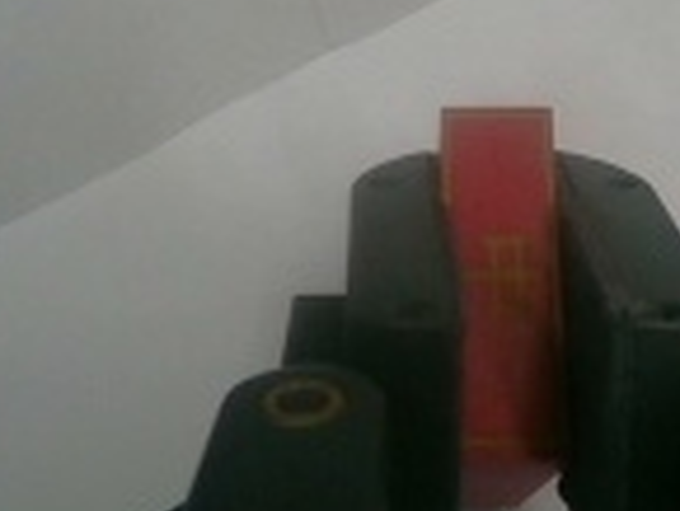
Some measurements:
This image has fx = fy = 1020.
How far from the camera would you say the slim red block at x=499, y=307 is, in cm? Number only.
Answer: 9.3
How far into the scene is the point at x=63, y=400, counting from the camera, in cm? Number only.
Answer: 13.3
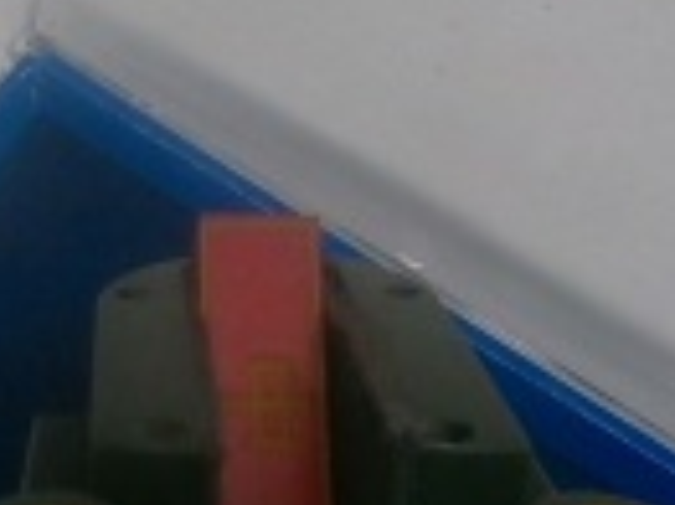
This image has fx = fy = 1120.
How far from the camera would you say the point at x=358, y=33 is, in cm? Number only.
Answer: 19.6
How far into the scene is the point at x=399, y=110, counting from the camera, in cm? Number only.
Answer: 19.0
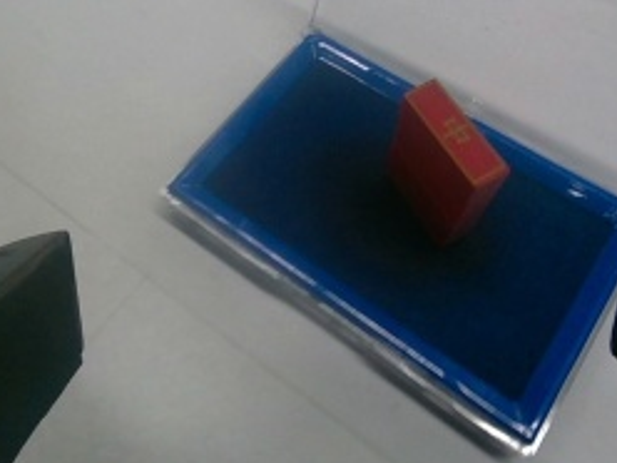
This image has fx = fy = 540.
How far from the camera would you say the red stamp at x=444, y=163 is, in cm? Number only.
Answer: 14.0
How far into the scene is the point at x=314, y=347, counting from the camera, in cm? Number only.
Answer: 17.5
